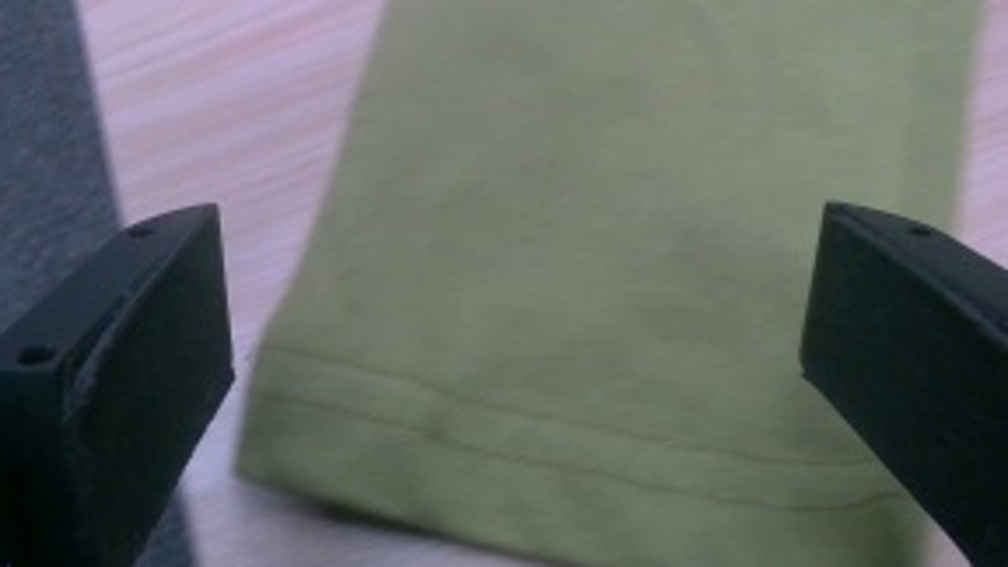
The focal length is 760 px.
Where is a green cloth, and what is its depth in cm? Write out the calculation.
Position in the image: (680, 29)
Opposite edges: (356, 119), (952, 200)
Apparent span = √((952 − 356)² + (200 − 119)²) = 601 px
Physical span ≈ 10.7 cm
Distance = focal length × physical span ÷ apparent span = 760 × 10.7 ÷ 601 = 13.5 cm
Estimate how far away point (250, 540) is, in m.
0.11
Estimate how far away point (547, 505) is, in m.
0.11
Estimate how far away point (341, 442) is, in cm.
11.5
